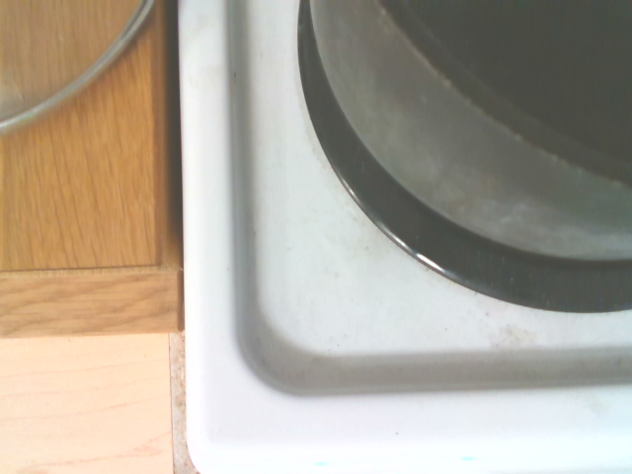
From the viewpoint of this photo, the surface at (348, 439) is 18.7 centimeters away.
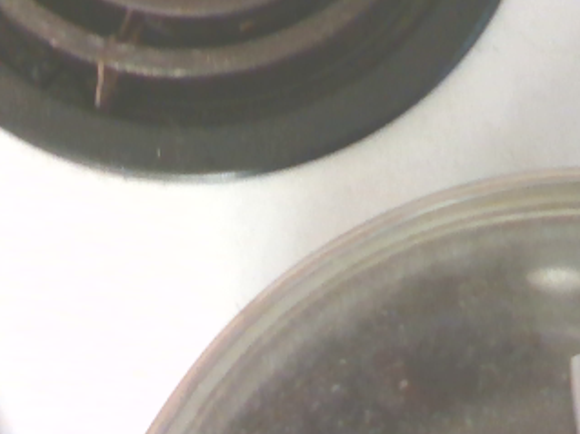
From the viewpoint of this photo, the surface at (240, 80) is 29.2 centimeters away.
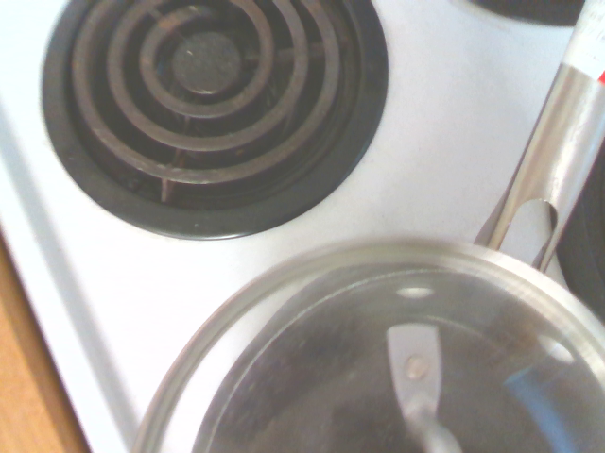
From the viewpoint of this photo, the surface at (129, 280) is 28.5 centimeters away.
